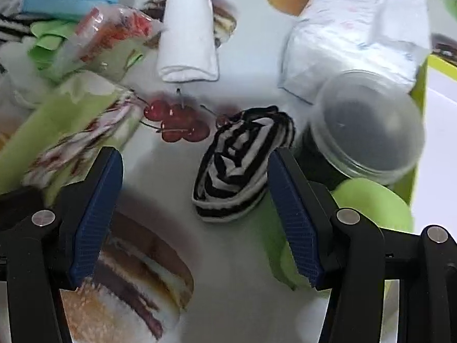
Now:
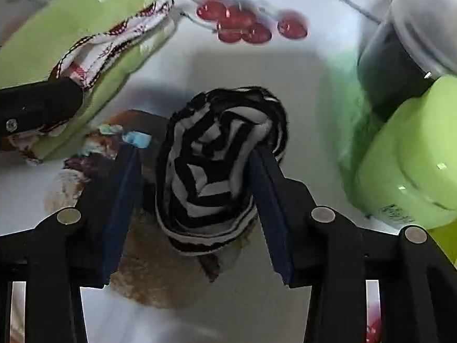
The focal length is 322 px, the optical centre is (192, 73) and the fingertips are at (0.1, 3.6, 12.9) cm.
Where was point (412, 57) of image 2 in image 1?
[327, 159]
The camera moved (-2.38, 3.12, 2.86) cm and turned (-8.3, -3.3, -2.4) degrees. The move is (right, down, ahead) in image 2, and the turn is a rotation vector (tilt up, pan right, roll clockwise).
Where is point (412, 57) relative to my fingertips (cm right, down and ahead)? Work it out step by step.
In image 1: (327, 159)
Lens distortion: too large to triangulate
Estimated depth ≈ 11.8 cm
Right of the camera ≈ 9.8 cm
Down from the camera ≈ -0.7 cm
Offset = (right, down, depth) - fingertips = (9.8, -0.7, 11.8) - (0.1, 3.6, 12.9) = (9.7, -4.3, -1.1) cm
Between the fingers? no
